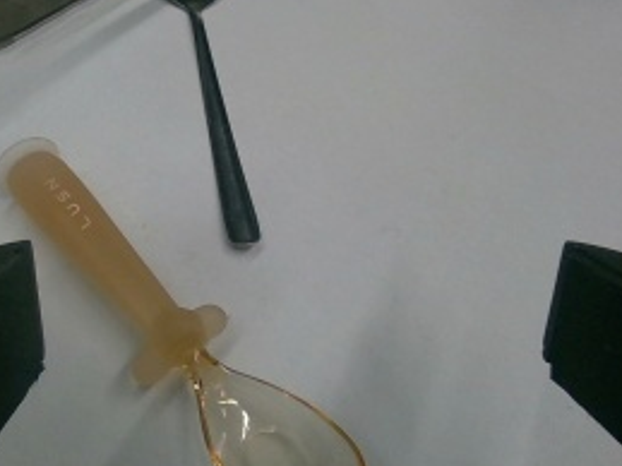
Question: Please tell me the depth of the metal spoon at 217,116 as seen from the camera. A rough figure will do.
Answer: It's 8 inches away.

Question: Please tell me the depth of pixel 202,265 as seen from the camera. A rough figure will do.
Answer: It's 6 inches away.

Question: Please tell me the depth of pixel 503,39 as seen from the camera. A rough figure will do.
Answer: It's 11 inches away.

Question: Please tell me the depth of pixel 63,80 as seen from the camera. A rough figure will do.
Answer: It's 7 inches away.

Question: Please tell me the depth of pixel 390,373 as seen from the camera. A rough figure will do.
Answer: It's 6 inches away.

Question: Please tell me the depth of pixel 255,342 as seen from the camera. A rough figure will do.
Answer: It's 6 inches away.

